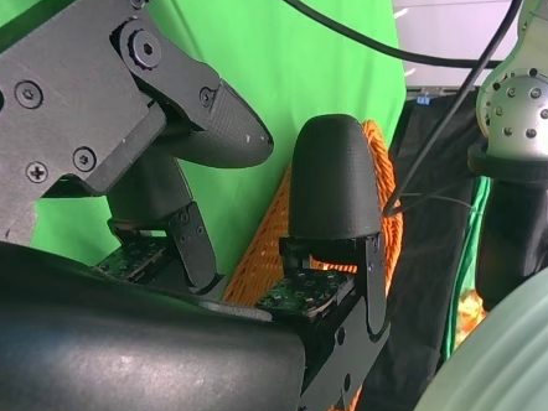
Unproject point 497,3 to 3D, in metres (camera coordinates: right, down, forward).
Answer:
(1.098, -0.996, 2.303)

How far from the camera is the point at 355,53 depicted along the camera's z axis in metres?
0.602

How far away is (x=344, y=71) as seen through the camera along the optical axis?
57.4cm

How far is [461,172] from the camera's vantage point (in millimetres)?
1101

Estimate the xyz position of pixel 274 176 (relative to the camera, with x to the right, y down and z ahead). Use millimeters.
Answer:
(1, -27, 451)

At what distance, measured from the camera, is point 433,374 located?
881 millimetres

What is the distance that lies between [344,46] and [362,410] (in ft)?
2.153

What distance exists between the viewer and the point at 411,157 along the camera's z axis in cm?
117.5

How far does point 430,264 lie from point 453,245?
0.065m

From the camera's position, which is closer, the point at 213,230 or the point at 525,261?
the point at 525,261

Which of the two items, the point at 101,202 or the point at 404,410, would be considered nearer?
the point at 101,202

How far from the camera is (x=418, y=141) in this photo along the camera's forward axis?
1194 millimetres

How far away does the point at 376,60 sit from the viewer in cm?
66.9

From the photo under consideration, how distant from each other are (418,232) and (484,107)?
797 mm

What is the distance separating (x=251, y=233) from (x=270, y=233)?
0.024 metres

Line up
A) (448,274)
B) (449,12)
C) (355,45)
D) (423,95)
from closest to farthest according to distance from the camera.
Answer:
(355,45) → (448,274) → (423,95) → (449,12)

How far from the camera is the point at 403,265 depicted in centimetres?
102.2

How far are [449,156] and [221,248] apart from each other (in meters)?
0.901

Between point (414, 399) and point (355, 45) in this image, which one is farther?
point (414, 399)

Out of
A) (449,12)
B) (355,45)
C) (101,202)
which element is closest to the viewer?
(101,202)

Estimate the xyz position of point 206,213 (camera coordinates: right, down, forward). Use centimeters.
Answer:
(-5.0, 0.6, 36.5)

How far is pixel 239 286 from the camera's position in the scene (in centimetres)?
39.2

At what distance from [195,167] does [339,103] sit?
0.883 ft
